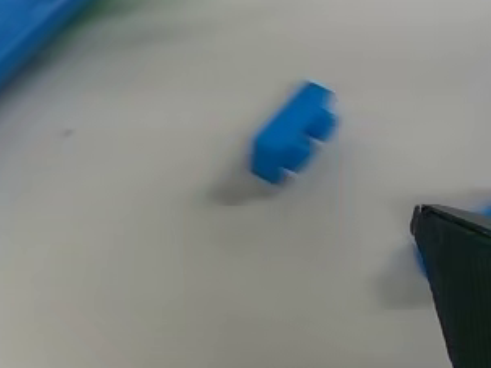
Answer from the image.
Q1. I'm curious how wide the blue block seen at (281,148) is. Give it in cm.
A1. 1.6 cm

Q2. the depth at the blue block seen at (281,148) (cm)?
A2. 18.8 cm

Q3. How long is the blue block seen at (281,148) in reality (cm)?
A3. 3.4 cm

